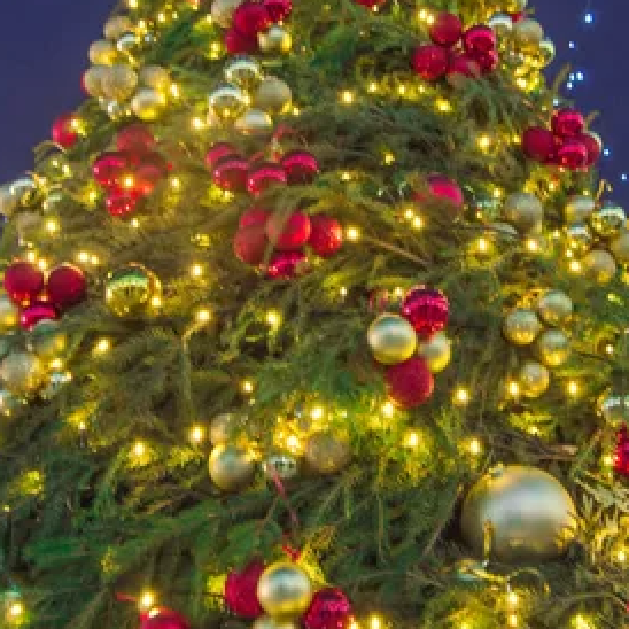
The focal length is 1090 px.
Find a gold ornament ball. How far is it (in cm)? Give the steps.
Location: (517, 515)
Endpoints: (462, 515), (577, 517)
Size in the image = √((577 − 462)² + (517 − 515)²) = 115 px
Physical size ≈ 26.3 cm
Distance from the camera = focal length × physical size ÷ size in the image = 1090 × 26.3 ÷ 115 = 249.3 cm
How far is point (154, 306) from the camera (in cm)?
293.7
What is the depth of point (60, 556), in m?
2.512
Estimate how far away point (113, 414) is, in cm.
273.3
